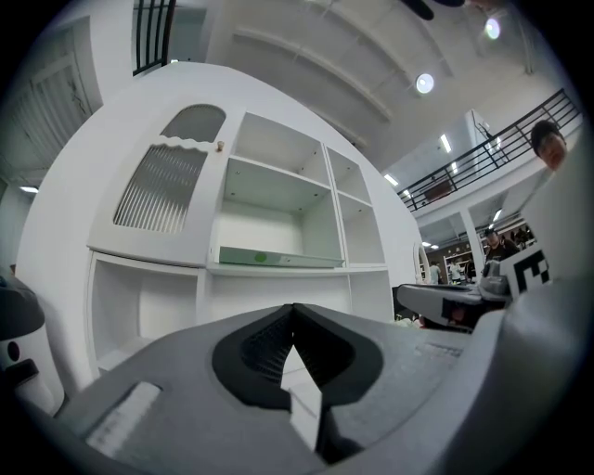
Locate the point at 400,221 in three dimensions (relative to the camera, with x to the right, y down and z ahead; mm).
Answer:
(1387, -210, 1616)

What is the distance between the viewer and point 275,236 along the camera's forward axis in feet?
2.13

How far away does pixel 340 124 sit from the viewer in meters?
3.64

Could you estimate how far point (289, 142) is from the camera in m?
0.66

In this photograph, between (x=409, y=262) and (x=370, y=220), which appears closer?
(x=370, y=220)

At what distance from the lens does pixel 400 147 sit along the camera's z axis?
3.43m

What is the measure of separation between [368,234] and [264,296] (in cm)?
59.9

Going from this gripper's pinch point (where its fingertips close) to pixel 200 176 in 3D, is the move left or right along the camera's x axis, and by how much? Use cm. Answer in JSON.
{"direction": "left", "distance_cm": 25.2}

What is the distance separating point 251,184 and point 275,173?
108 mm

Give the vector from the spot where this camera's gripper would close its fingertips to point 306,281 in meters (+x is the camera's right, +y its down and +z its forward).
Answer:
(0.041, 0.162, 0.545)

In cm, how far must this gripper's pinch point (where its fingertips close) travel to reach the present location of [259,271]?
23.4

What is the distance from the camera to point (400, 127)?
325.2 cm

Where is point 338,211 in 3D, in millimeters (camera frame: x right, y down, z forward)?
(165, -102, 535)

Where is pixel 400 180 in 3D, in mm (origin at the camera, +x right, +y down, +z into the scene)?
(3895, -2123, 4342)

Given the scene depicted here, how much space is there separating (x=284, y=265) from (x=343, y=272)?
0.736 ft

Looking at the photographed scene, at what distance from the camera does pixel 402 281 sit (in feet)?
3.73

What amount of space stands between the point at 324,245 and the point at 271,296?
304 mm

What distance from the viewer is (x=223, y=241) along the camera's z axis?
1.728ft

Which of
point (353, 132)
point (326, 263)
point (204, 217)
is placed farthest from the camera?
point (353, 132)

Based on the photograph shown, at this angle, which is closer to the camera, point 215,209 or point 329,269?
point 215,209

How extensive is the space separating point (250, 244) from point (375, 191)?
1504mm

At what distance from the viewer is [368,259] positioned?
0.68 metres

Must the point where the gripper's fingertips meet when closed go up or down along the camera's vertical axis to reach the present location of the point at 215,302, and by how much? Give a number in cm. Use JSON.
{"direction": "down", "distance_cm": 18.7}

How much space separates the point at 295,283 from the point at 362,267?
300 millimetres

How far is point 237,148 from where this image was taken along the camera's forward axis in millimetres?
653

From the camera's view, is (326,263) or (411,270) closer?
(326,263)

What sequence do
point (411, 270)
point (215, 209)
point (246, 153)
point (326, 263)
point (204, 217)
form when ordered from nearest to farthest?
point (204, 217), point (215, 209), point (326, 263), point (246, 153), point (411, 270)
